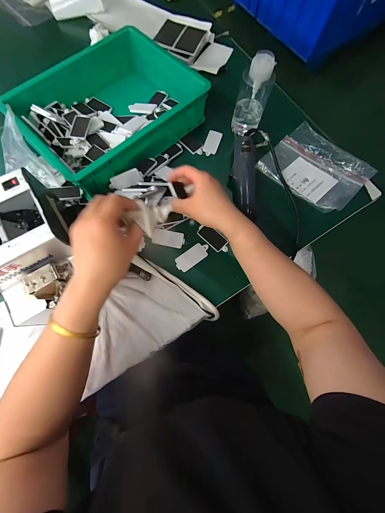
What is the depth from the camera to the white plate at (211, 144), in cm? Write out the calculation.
Edges: (216, 131), (207, 156)
Actual span across the line of sight ≈ 6.2 cm
Span in the image = sqrt((216 - 207)^2 + (156 - 131)^2) = 27 px
Focal length ≈ 210 px
Depth = focal length * actual span / span in the image = 210 * 6.2 / 27 = 48.2 cm
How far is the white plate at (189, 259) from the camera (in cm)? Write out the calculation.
Edges: (176, 267), (208, 245)
Actual span across the line of sight ≈ 7.6 cm
Span in the image = sqrt((208 - 176)^2 + (267 - 245)^2) = 39 px
Depth = focal length * actual span / span in the image = 210 * 7.6 / 39 = 40.9 cm
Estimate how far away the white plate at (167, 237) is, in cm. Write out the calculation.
Edges: (152, 235), (184, 242)
Actual span across the line of sight ≈ 6.6 cm
Span in the image = sqrt((184 - 152)^2 + (242 - 235)^2) = 33 px
Depth = focal length * actual span / span in the image = 210 * 6.6 / 33 = 42.0 cm
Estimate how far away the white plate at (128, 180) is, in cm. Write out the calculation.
Edges: (109, 186), (142, 173)
Actual span across the line of sight ≈ 7.1 cm
Span in the image = sqrt((142 - 109)^2 + (186 - 173)^2) = 35 px
Depth = focal length * actual span / span in the image = 210 * 7.1 / 35 = 42.6 cm
